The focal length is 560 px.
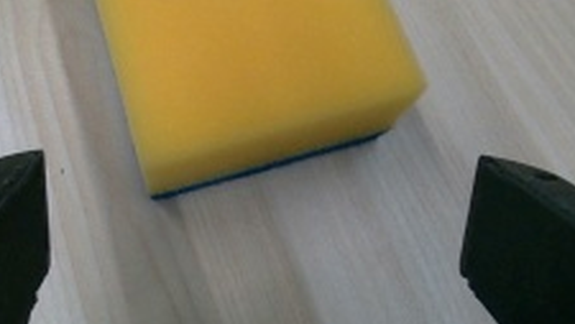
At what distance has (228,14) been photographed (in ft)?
0.424

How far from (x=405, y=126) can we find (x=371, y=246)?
37 millimetres

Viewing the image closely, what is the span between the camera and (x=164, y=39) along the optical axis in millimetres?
125

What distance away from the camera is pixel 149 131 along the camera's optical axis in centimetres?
11.9

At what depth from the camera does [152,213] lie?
0.484 feet

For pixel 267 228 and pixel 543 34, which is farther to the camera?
pixel 543 34

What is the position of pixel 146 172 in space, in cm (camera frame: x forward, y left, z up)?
(12.1, 3.1, -0.2)

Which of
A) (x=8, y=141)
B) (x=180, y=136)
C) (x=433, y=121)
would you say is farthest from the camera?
(x=433, y=121)

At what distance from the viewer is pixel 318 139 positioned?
0.140 meters

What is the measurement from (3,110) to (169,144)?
0.204ft

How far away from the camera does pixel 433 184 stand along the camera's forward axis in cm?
16.4

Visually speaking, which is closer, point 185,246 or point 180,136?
point 180,136

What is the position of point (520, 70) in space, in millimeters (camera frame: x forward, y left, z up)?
(179, -69, 28)

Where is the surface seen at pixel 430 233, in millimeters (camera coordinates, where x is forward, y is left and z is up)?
(160, -38, -19)

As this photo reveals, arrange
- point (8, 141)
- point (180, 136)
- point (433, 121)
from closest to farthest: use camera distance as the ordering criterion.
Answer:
point (180, 136) < point (8, 141) < point (433, 121)

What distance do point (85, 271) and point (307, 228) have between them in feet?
0.198

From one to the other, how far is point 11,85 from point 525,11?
0.159 m

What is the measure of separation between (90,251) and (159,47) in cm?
5.8

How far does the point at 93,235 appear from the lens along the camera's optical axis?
0.143 meters

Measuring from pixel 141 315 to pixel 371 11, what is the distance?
3.74 inches

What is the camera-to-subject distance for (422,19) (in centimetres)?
17.8

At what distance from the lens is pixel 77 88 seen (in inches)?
6.01

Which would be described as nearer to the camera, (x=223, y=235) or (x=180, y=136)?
(x=180, y=136)
